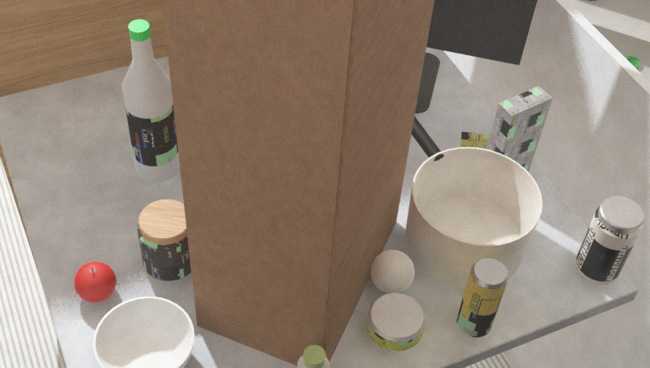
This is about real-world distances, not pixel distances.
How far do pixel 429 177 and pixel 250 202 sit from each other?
47.1cm

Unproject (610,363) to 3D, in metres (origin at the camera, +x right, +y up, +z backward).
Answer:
(0.575, -0.361, -1.786)

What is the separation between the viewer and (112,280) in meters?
1.308

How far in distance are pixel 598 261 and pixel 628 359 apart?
46.4cm

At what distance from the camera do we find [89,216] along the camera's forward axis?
1.438 m

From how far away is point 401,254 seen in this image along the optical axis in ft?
4.385

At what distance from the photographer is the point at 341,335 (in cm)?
130.5

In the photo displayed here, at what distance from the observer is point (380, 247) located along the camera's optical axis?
1.385 m

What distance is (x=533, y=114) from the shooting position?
4.654ft

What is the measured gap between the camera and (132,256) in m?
1.389

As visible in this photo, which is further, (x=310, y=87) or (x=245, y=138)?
(x=245, y=138)

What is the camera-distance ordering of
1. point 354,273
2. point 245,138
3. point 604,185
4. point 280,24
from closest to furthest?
1. point 280,24
2. point 245,138
3. point 354,273
4. point 604,185

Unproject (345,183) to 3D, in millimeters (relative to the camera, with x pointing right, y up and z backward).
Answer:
(22, 0, -979)

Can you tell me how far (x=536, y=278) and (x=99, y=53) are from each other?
879 millimetres

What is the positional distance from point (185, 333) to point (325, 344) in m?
0.207

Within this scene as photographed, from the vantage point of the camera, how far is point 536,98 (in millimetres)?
1415

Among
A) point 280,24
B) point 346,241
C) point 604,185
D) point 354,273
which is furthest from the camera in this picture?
point 604,185

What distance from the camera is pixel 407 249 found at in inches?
56.07

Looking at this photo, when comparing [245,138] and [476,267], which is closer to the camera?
[245,138]

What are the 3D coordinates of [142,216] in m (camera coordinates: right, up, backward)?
(-0.270, -0.048, -1.309)

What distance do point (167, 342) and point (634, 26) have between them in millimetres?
1903

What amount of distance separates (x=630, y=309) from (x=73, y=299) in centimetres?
101.5

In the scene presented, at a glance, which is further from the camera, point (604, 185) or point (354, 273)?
point (604, 185)
